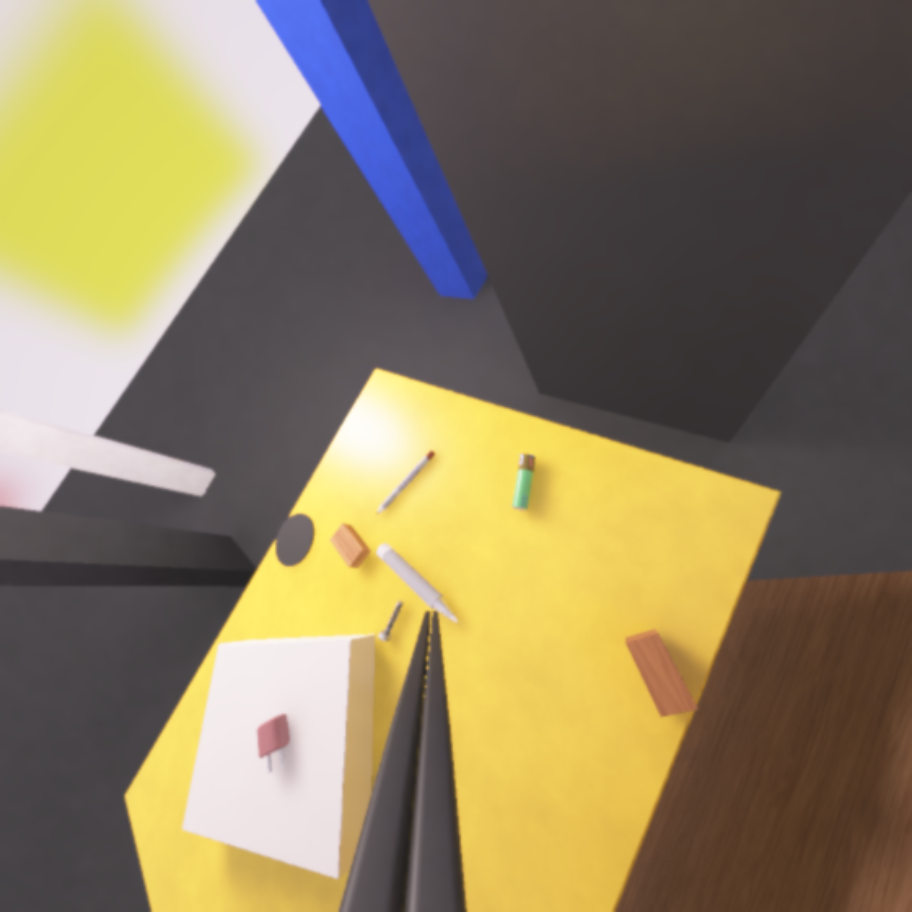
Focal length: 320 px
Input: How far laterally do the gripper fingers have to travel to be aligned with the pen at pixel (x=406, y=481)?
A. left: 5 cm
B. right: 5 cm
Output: A.
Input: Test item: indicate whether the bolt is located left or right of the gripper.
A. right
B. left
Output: B.
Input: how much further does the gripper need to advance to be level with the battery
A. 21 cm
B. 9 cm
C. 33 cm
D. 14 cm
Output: A.
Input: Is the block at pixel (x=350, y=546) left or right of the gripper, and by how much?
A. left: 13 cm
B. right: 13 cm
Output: A.
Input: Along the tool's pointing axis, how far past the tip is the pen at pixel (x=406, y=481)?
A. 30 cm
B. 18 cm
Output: A.
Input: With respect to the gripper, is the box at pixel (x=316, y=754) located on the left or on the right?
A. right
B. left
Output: B.
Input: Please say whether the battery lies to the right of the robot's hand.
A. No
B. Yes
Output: B.
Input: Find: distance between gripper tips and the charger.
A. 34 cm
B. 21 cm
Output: A.
